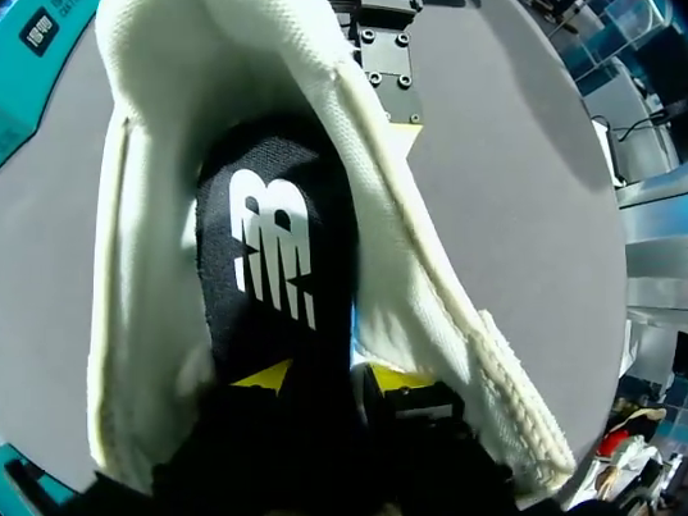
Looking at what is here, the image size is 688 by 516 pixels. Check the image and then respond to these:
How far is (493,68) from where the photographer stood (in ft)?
0.545

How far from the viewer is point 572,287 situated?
160 millimetres

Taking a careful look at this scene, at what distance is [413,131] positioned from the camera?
85mm

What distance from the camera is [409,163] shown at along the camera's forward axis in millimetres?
147

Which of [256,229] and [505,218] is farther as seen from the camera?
[505,218]

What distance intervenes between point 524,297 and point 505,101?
154 mm

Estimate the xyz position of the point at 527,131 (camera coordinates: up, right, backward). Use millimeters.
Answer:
(103, 147, -164)

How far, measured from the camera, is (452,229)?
148 mm

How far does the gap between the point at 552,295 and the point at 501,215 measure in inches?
3.01

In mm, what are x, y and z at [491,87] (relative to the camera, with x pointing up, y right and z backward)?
(138, 118, -163)

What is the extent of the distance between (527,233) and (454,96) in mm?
109

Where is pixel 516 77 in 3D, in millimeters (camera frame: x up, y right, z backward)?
(168, 159, -170)

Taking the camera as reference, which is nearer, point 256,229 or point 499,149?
point 256,229

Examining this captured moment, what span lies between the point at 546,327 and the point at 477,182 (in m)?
0.118

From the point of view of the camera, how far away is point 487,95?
0.161 metres

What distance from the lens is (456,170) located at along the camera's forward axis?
0.151 meters

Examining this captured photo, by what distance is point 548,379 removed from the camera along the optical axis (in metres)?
0.153

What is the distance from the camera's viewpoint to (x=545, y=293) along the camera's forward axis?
15.6 cm

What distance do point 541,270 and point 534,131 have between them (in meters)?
0.116

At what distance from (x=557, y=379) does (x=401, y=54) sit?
0.812ft

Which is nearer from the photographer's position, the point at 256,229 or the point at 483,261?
the point at 256,229
